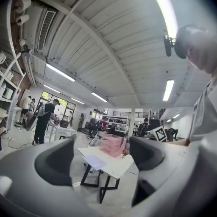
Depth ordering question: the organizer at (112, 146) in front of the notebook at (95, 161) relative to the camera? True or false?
false
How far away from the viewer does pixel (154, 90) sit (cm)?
240.8 centimeters
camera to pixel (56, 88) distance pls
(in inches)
134.7 inches
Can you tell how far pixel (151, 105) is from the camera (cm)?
360.2 centimeters
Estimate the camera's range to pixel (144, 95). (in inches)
115.6 inches
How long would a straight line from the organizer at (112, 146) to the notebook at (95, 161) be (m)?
0.357 meters
